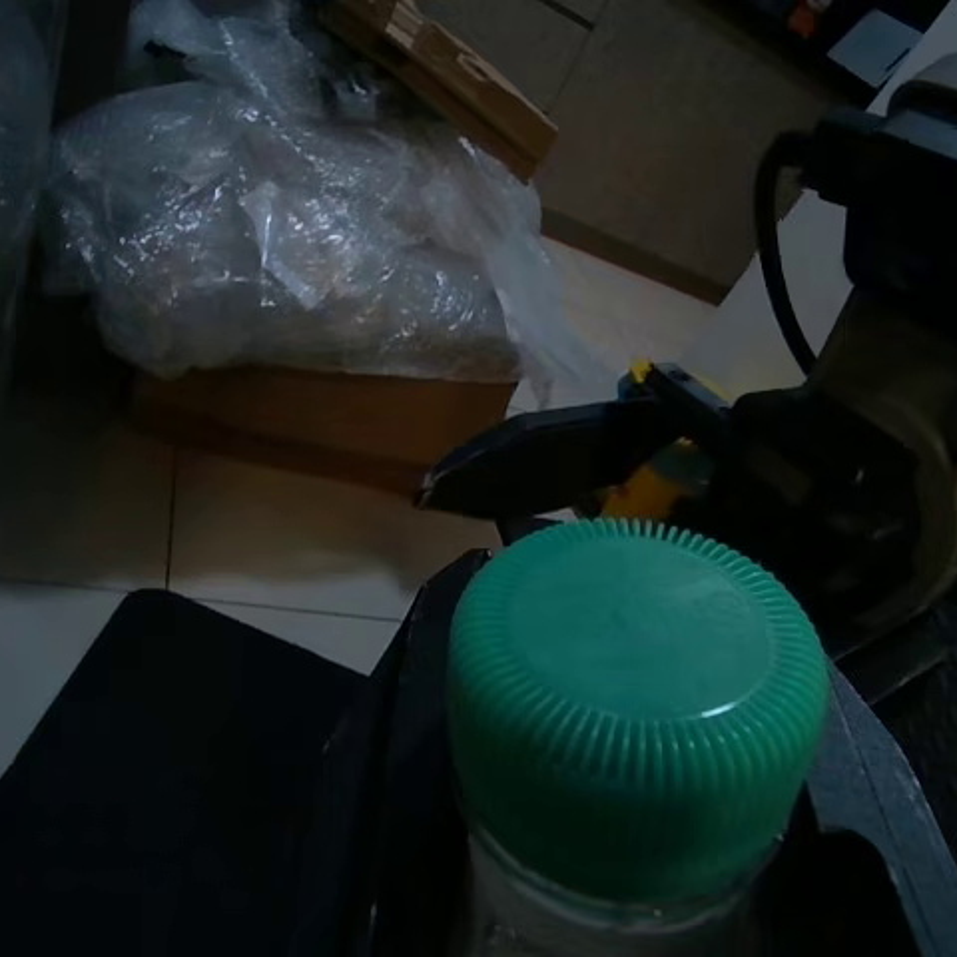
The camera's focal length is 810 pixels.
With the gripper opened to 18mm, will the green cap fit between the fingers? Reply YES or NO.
NO

